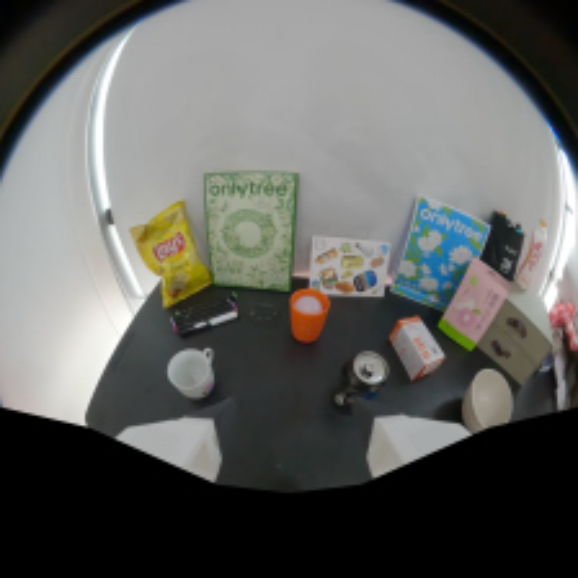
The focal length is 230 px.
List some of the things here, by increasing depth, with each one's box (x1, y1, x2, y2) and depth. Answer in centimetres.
black soda can: [333, 351, 390, 413], 28.3 cm
white mug: [168, 348, 214, 400], 35.4 cm
orange and white box: [390, 317, 446, 382], 37.0 cm
pink and green box: [439, 258, 508, 351], 38.4 cm
orange cup: [289, 289, 330, 343], 42.0 cm
blue floral magazine: [390, 196, 490, 312], 44.1 cm
yellow chip bag: [129, 201, 212, 307], 46.4 cm
green magazine: [204, 170, 299, 292], 47.5 cm

